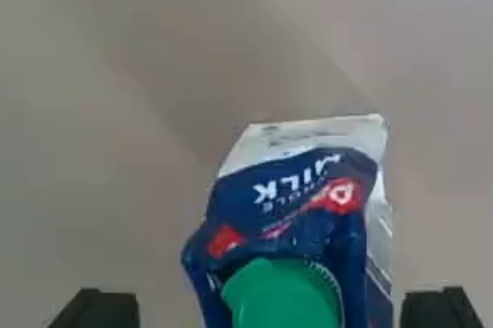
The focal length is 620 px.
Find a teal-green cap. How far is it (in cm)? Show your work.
Pixel: (282, 301)
Opposite edges: (232, 316), (341, 316)
Apparent span = 341 - 232 = 109 px
Real span ≈ 3.1 cm
Depth = focal length * real span / apparent span = 620 * 3.1 / 109 = 17.6 cm
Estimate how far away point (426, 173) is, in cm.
35.9
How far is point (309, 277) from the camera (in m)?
0.177
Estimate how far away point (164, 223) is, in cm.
37.6
